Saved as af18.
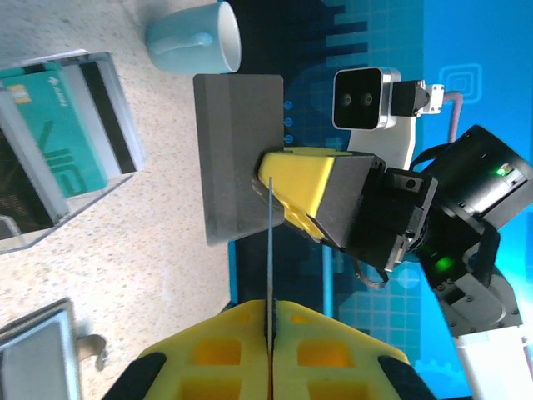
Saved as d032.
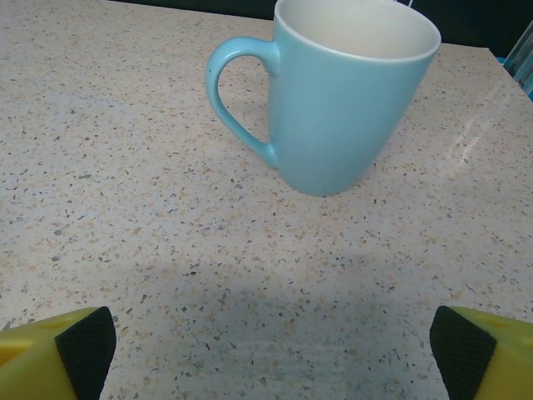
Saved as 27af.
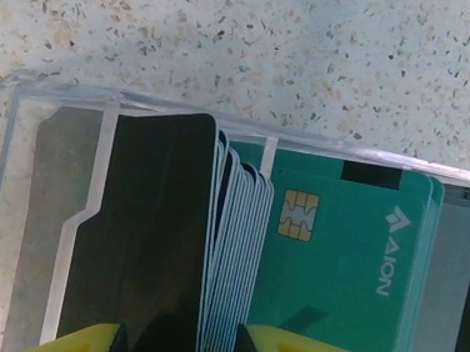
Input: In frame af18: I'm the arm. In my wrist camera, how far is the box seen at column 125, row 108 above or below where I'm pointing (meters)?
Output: 0.023m up
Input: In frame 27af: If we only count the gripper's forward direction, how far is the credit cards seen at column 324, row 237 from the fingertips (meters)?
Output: Roughly 0.022m
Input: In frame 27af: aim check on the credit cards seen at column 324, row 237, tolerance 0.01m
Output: No
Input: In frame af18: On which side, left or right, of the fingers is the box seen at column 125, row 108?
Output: Left
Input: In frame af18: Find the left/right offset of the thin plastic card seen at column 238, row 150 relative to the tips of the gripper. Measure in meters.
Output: 0.018m to the left
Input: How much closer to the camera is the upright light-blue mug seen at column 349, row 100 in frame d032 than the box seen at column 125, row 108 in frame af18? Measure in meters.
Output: 0.094m
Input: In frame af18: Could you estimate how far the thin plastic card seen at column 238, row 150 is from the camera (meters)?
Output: Roughly 0.168m
